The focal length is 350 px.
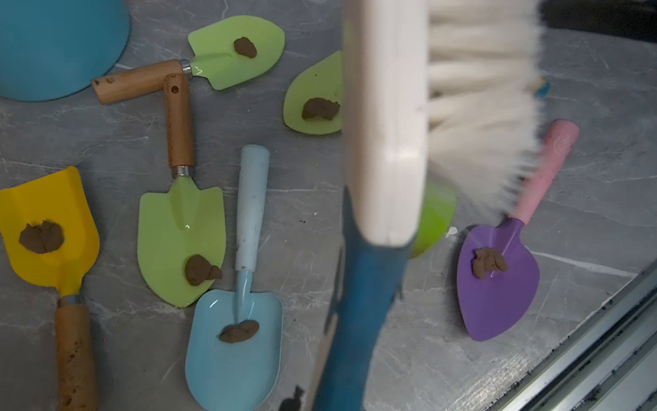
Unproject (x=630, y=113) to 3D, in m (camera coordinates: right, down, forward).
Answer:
(0.330, -0.093, 0.396)

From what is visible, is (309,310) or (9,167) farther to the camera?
(9,167)

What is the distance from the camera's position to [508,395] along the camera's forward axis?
0.29m

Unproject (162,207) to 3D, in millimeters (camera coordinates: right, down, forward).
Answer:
(-146, 2, 310)

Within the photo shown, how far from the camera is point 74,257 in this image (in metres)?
0.29

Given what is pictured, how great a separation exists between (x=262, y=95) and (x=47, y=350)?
277mm

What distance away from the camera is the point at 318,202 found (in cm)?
33.0

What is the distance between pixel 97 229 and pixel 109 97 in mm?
111

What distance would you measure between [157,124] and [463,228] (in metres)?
0.31

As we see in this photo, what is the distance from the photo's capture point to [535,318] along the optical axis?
31.0 centimetres

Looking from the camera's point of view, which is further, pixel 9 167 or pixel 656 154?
pixel 656 154

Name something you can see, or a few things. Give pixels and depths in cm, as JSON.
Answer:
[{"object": "light-blue trowel", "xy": [233, 344], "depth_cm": 27.7}]

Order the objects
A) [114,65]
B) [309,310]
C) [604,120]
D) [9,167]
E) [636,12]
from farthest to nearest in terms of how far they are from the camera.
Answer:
[604,120], [114,65], [9,167], [309,310], [636,12]

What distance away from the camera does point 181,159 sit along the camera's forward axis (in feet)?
1.02

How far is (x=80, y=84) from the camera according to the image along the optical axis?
340 millimetres

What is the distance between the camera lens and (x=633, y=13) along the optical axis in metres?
0.12

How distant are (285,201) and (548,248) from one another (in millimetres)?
249

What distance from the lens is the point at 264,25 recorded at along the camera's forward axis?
1.277 feet
